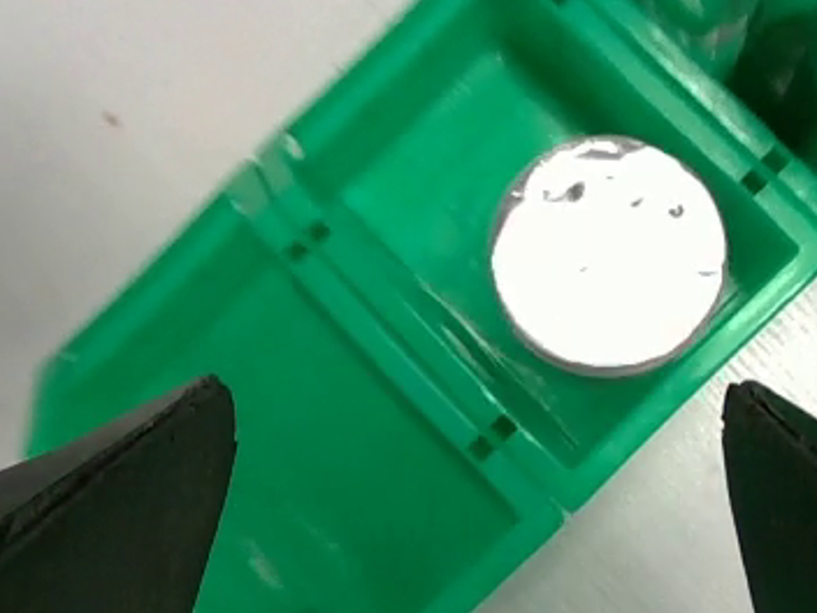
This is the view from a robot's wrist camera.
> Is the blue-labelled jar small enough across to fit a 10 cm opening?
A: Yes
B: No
A
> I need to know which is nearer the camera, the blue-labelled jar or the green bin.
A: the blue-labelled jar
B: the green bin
A
